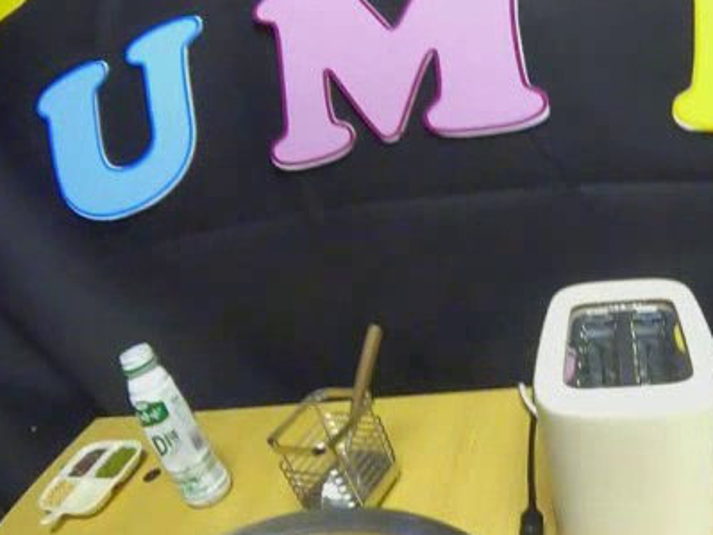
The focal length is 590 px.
lens-to-point at <578, 380> distance:
14.2 inches
the point at <704, 242> to the point at <626, 469> depth separation:
14.3 inches
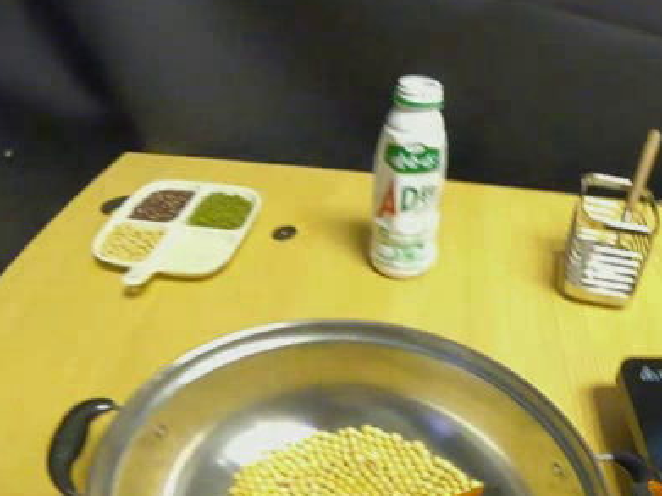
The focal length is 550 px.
lens-to-point at <645, 161> distance:
18.6 inches
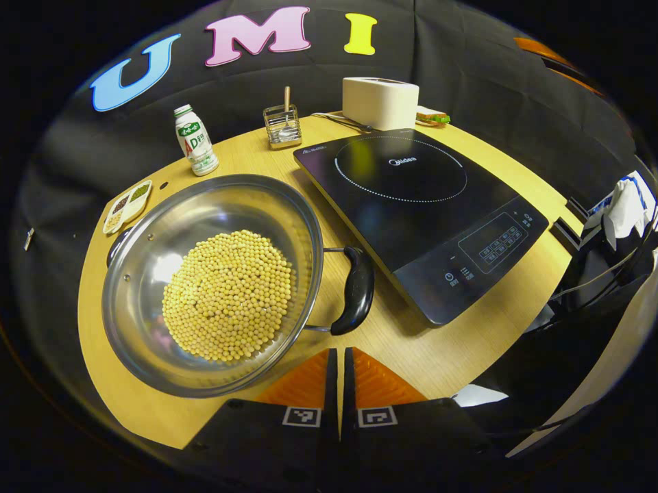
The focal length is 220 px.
lens-to-point at <215, 146> distance:
21.2 inches
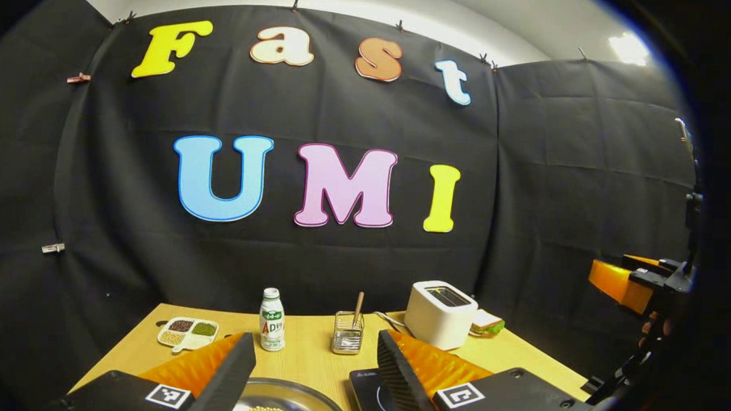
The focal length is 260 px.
lens-to-point at <361, 206> distance:
37.4 inches
